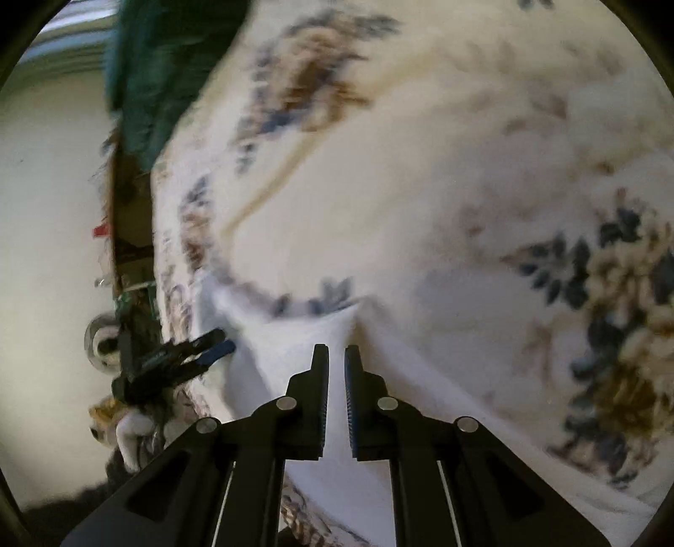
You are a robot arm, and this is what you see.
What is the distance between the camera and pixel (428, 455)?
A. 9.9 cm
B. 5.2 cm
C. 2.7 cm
B

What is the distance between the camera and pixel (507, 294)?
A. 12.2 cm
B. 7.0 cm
A

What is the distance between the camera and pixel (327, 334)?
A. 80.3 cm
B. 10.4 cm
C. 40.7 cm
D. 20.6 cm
D

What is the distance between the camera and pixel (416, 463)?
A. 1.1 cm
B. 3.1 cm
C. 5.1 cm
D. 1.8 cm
C

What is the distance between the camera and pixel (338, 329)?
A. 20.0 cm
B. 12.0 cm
A

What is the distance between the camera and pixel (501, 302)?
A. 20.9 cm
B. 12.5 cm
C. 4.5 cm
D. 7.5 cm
B

